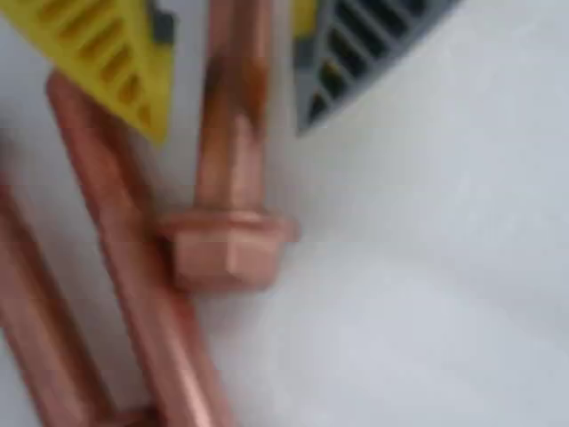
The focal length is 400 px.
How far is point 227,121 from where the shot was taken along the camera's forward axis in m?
0.104

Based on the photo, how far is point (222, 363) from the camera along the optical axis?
11.9cm

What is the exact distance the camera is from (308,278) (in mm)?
120

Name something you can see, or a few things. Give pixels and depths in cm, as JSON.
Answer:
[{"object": "rod", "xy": [133, 285], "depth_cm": 10.4}]

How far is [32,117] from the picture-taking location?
120 mm

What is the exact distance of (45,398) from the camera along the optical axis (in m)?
0.104

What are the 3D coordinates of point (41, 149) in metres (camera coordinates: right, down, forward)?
(-0.069, -0.018, 0.120)

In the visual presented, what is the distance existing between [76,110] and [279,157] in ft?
0.188

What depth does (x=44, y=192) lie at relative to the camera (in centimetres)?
12.1

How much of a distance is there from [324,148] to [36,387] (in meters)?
0.101

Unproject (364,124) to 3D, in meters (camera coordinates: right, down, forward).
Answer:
(0.027, -0.025, 0.120)

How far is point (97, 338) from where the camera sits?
12.4 centimetres

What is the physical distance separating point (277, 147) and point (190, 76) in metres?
0.036

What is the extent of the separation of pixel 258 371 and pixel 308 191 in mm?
55

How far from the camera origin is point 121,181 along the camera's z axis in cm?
10.9
